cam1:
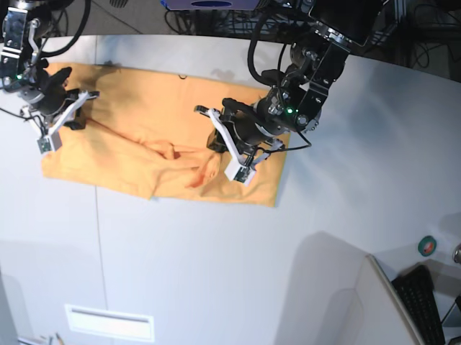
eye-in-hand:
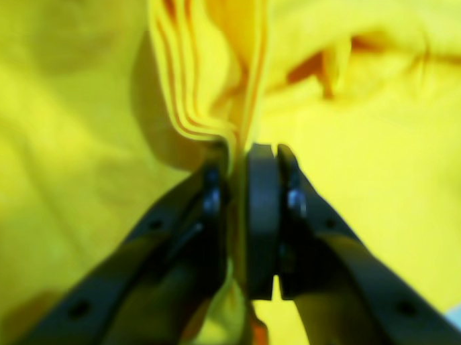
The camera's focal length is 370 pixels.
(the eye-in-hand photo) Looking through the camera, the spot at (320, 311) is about 8.4 cm away.
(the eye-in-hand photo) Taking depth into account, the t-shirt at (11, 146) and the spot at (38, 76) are 2.9 cm apart.
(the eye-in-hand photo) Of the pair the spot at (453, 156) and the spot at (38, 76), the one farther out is the spot at (453, 156).
